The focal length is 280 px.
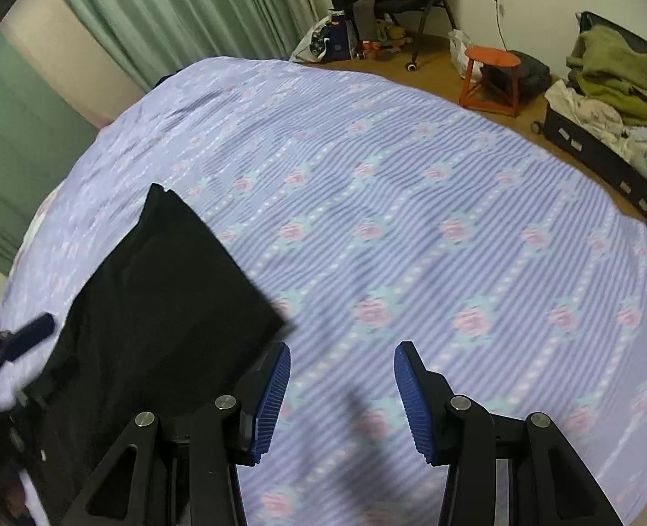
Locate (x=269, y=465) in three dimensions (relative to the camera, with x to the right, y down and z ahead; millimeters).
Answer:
(-35, 125, 140)

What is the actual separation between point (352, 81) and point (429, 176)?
23.2 centimetres

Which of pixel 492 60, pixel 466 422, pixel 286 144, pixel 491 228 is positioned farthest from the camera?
pixel 492 60

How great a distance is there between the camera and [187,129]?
41.3 cm

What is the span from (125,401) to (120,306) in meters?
0.105

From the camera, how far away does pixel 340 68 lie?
1.607 meters

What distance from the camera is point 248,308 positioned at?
191 mm

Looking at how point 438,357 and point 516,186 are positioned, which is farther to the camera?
point 516,186

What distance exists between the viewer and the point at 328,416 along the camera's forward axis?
149 mm

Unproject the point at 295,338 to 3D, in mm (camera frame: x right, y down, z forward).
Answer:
(-19, 49, 180)

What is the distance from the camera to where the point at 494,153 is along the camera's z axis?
0.217 m

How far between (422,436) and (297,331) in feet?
0.411

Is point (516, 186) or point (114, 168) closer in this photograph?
point (516, 186)

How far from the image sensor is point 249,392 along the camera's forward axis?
8.0 cm

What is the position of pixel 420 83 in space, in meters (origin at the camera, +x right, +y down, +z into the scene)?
(0.528, -1.007, 1.279)

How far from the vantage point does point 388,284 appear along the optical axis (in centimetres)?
18.1

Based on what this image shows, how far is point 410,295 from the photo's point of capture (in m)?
0.174

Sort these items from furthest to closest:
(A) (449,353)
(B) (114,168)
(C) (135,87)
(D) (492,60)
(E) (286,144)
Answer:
(C) (135,87) > (D) (492,60) > (B) (114,168) > (E) (286,144) > (A) (449,353)

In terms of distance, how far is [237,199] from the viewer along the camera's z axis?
0.267 meters

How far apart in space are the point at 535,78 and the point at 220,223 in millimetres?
1648

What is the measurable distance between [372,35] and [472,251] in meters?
1.897

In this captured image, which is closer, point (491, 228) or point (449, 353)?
point (449, 353)

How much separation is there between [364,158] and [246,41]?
85.72 inches
